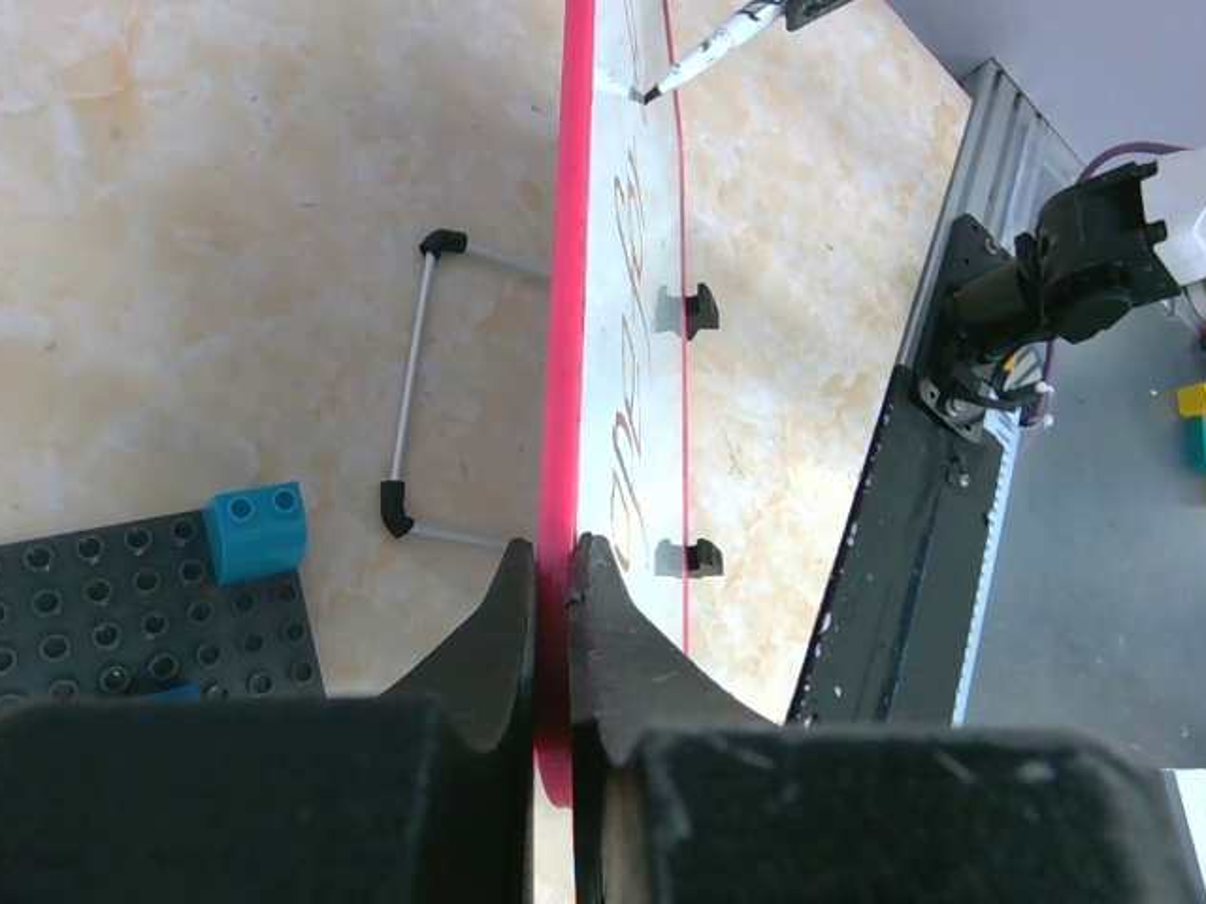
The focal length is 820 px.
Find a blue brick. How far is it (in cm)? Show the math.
Pixel: (255, 518)
Edges: (210, 542), (307, 523)
Span in pixels = sqrt((307 - 210)**2 + (542 - 523)**2) = 99 px
Real span ~ 3.4 cm
Distance = focal length * real span / span in pixels = 820 * 3.4 / 99 = 28.2 cm
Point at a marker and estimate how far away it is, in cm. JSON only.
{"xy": [726, 38], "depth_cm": 27.6}
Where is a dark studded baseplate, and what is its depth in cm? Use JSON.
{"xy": [89, 613], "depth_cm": 29.1}
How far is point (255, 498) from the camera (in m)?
0.300
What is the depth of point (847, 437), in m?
0.535
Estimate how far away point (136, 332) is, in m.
0.332
